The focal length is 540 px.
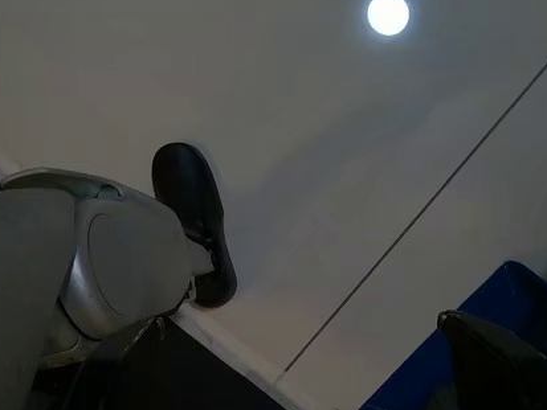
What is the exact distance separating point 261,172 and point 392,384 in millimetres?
294

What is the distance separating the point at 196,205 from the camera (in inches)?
23.18

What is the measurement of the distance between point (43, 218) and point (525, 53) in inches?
21.99

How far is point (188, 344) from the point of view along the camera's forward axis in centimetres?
64.0

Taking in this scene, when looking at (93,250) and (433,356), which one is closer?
(93,250)

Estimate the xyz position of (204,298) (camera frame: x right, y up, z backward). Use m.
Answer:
(-0.080, -0.108, -0.615)

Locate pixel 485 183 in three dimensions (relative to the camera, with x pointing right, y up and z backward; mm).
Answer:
(237, 24, -608)

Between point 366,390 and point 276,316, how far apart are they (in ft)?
0.452

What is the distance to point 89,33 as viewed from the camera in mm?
600

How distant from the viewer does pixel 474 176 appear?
60.9 centimetres

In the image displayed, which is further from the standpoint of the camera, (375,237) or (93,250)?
(375,237)

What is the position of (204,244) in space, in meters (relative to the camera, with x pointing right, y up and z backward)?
(-0.075, -0.043, -0.583)

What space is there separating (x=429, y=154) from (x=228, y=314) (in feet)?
0.970

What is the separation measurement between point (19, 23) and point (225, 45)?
0.233m

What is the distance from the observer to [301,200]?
61.9 cm

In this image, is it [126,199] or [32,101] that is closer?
[126,199]

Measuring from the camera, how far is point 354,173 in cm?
61.4

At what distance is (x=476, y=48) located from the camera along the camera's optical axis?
0.599 meters

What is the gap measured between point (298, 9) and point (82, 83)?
0.254 m

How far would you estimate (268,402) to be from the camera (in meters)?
0.637

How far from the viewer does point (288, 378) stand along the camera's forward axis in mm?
630
